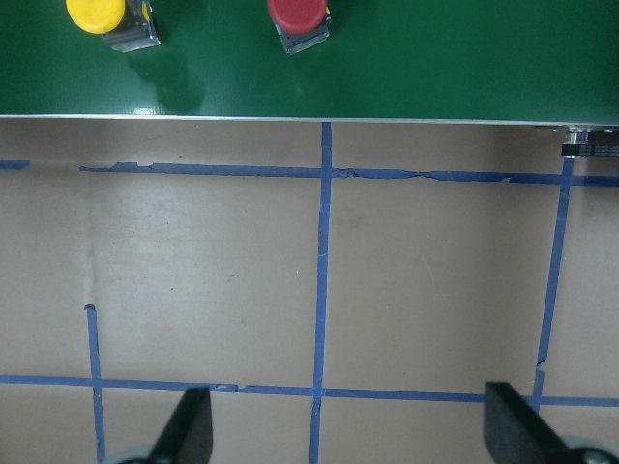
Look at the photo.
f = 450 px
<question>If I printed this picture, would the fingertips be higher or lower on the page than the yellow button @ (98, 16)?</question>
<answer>lower</answer>
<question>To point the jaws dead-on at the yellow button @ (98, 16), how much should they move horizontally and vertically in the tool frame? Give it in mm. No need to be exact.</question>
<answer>159 millimeters left, then 188 millimeters up</answer>
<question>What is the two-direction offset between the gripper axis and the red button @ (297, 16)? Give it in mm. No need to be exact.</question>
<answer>22 millimeters left, then 191 millimeters up</answer>
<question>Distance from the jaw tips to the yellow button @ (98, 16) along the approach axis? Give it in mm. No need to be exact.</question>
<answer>170 millimeters</answer>
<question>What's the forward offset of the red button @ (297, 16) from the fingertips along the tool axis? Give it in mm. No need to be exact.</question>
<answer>179 millimeters</answer>
